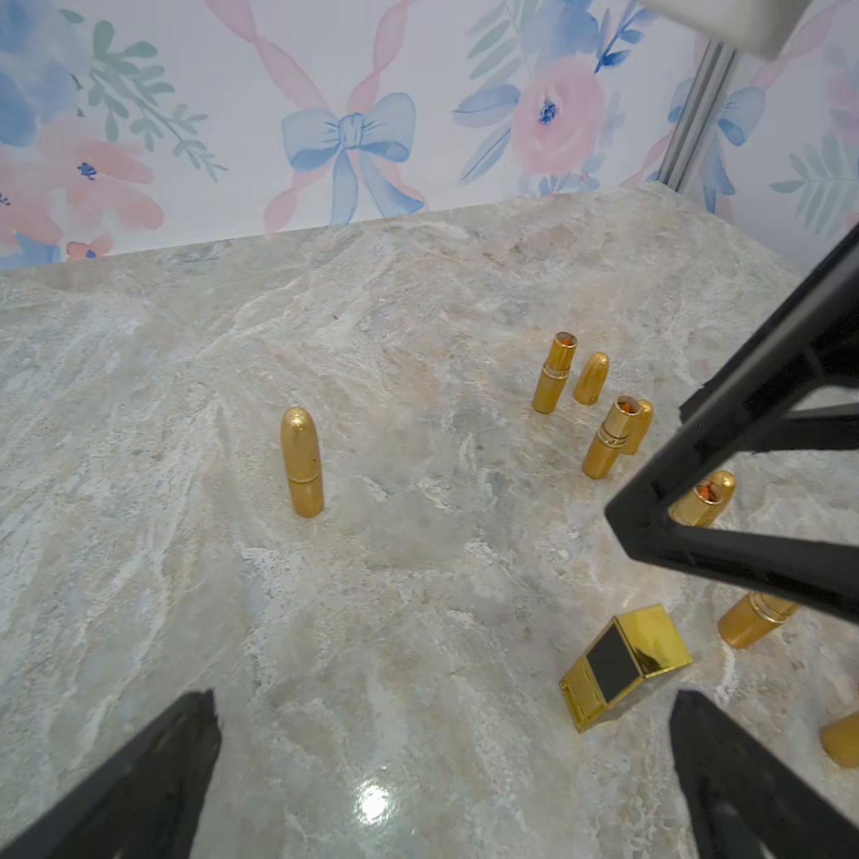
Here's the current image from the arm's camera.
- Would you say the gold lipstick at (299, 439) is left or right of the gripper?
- Left.
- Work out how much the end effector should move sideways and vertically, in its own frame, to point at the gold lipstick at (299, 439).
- Left: 0.073 meters; down: 0.023 meters.
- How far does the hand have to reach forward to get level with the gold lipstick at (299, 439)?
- About 0.153 meters.
